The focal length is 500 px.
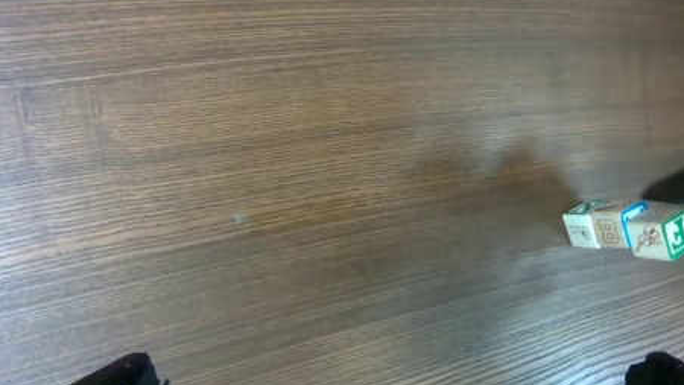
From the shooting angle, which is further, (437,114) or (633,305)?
(633,305)

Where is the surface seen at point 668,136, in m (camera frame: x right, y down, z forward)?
(0.311, -0.054, 0.437)

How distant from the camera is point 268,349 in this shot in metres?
0.324

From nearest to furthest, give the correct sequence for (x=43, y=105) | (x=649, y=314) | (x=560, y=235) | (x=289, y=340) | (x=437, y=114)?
(x=43, y=105) → (x=289, y=340) → (x=437, y=114) → (x=560, y=235) → (x=649, y=314)

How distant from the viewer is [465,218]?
1.212 ft

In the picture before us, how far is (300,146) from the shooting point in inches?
13.19

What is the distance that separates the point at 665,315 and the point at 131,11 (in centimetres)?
49.7

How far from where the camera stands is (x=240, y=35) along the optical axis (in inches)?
12.87

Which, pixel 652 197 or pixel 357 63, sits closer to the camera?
pixel 652 197

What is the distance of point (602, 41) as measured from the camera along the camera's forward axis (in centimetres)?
41.7

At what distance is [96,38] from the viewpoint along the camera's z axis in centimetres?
30.4

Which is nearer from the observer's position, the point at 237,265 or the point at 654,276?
the point at 237,265

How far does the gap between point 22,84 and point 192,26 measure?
3.82 inches

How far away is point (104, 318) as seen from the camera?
0.980ft

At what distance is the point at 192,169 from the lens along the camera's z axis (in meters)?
0.316

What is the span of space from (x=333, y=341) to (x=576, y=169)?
0.248 metres

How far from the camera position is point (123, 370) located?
3.51 inches

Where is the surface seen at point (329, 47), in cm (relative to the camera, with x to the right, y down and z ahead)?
(-0.8, -9.9, 34.4)

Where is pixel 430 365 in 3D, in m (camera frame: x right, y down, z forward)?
(0.066, 0.128, 0.356)

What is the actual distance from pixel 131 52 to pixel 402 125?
177 mm

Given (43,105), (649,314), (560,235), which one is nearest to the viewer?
(43,105)

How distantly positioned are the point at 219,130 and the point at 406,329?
187 mm

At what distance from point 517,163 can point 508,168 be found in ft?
0.033
